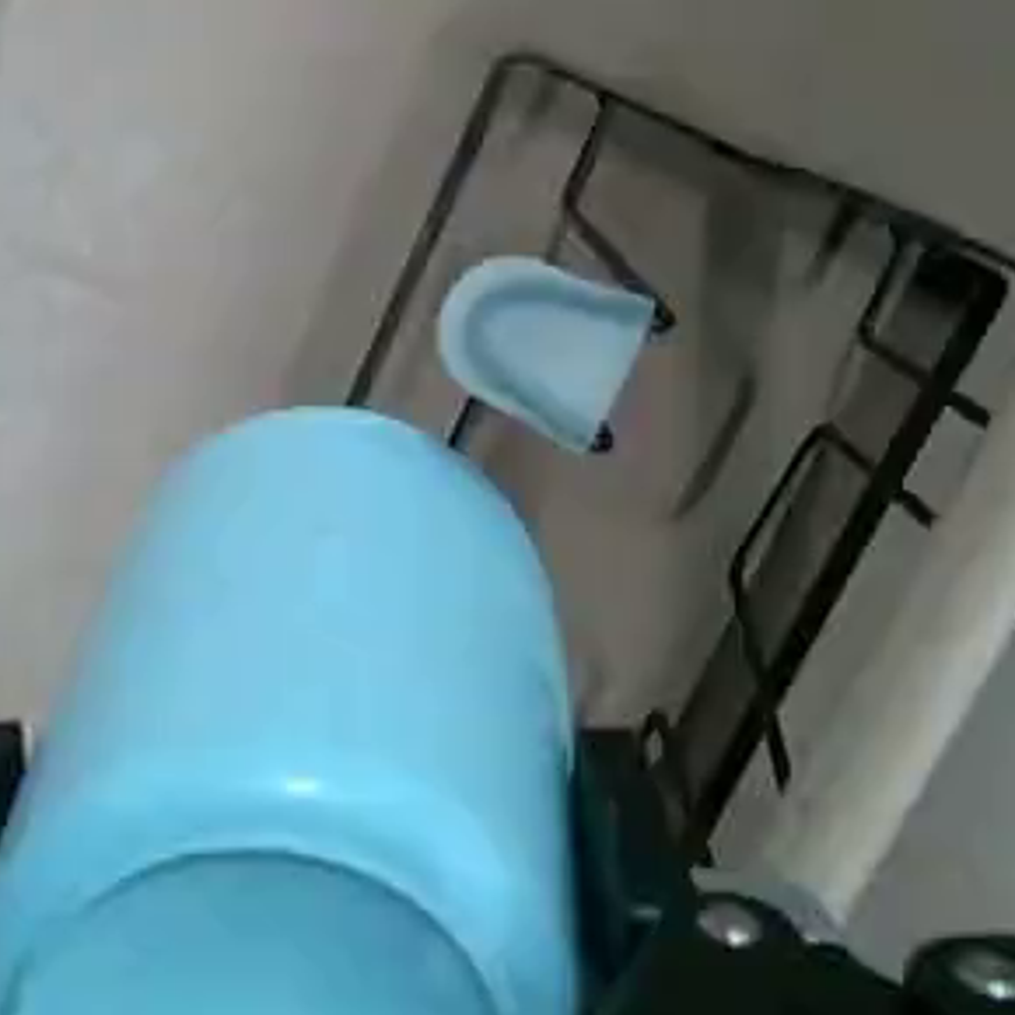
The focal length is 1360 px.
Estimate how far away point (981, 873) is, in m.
0.358
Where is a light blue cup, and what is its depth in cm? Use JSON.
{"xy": [274, 932], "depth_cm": 11.1}
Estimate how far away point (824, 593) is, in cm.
34.2
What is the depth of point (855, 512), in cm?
33.9
